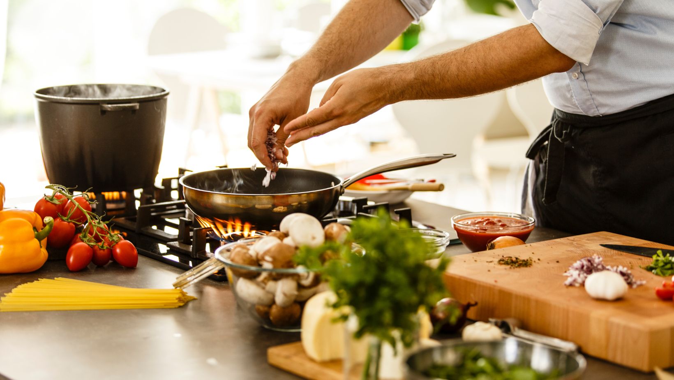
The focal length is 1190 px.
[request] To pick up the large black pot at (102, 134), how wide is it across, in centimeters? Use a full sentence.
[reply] The large black pot at (102, 134) measures 23.1 centimeters across.
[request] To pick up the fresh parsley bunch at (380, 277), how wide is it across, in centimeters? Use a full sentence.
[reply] The fresh parsley bunch at (380, 277) measures 14.0 centimeters across.
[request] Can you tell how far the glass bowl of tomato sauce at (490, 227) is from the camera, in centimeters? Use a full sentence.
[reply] The range from the camera to the glass bowl of tomato sauce at (490, 227) is 203.1 centimeters.
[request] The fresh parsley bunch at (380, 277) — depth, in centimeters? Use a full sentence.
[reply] Along the camera's viewing axis, the fresh parsley bunch at (380, 277) is 133.8 centimeters out.
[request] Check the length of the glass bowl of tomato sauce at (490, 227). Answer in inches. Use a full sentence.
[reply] The maximum extent of the glass bowl of tomato sauce at (490, 227) is roughly 5.4 inches.
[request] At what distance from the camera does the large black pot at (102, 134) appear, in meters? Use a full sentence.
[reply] Along the camera's viewing axis, the large black pot at (102, 134) is 2.215 meters out.
